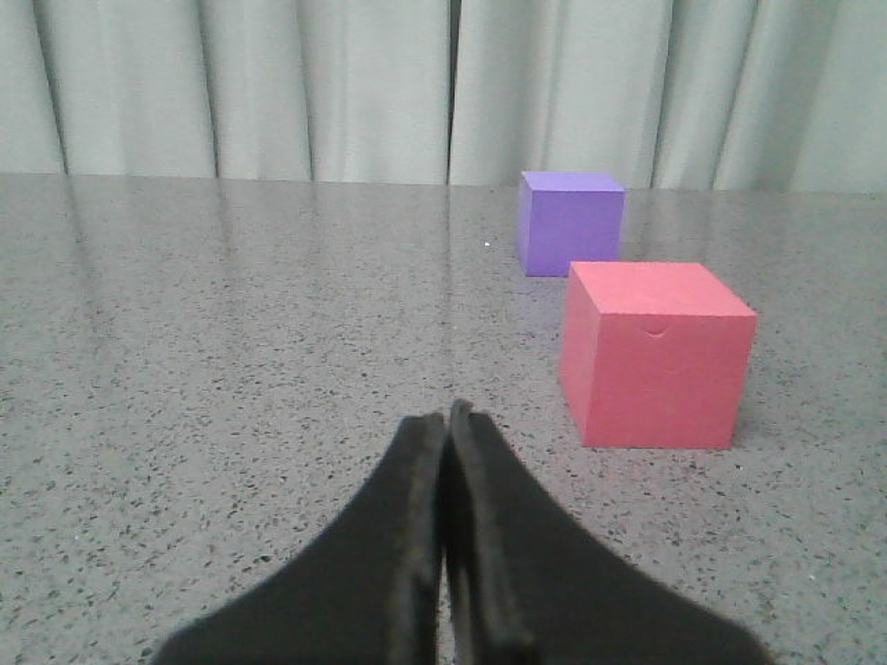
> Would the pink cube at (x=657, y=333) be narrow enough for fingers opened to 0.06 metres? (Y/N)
N.
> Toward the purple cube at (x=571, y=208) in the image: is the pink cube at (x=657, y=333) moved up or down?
up
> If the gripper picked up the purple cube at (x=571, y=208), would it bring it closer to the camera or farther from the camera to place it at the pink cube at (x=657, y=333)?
closer
